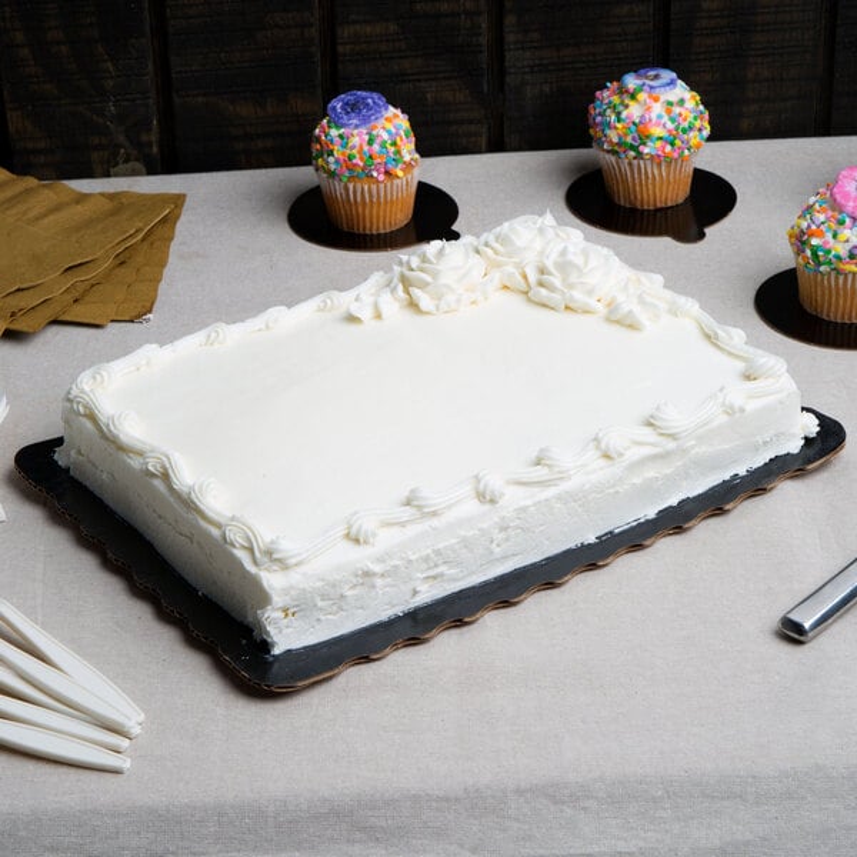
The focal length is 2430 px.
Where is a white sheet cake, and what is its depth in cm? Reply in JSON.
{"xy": [424, 427], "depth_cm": 109.2}
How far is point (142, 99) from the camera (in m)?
1.411
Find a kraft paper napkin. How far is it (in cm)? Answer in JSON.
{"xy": [130, 277], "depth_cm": 130.1}
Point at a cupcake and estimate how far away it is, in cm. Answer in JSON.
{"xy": [366, 163], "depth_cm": 130.1}
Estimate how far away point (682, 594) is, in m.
1.077
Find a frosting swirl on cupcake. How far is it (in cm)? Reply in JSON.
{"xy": [649, 116], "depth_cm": 131.3}
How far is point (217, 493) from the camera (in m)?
1.055
